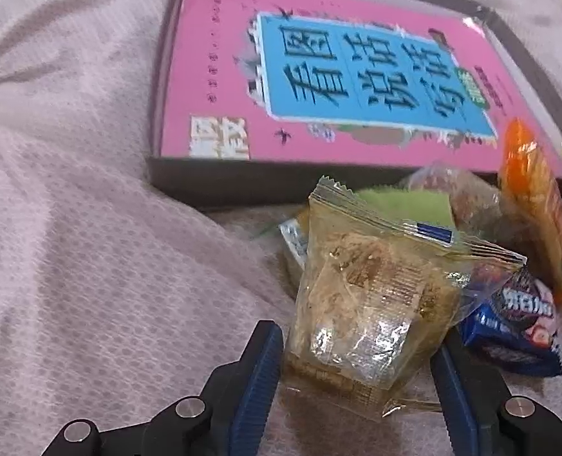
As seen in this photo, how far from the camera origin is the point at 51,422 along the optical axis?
0.12 meters

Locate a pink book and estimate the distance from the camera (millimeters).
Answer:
(328, 71), 246 millimeters

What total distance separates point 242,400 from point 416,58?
284 millimetres

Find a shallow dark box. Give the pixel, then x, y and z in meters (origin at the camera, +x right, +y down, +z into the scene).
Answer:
(187, 180), at (-0.039, -0.019, 0.160)

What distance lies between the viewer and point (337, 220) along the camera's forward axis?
0.11 metres

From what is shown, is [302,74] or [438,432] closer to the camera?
[438,432]

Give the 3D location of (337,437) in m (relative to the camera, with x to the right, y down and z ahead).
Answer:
(0.019, 0.083, 0.140)

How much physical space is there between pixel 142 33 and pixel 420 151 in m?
0.19

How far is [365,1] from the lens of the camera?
12.13 inches

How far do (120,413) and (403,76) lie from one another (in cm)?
26.6

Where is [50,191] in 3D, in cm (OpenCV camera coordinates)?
(-10.1, -1.5, 15.1)

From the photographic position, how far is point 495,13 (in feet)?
1.04

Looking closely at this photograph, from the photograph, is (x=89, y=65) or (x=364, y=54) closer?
(x=89, y=65)

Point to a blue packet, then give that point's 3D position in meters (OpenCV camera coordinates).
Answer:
(515, 322), at (0.102, 0.043, 0.149)

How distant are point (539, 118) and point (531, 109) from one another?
12mm

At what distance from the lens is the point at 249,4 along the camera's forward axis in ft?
0.88

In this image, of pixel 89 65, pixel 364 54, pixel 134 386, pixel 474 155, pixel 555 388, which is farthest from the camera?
pixel 364 54

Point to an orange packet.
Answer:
(535, 199)

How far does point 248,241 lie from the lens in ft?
0.56

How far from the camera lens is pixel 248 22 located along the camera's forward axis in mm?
257

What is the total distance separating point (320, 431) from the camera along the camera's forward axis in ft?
0.46
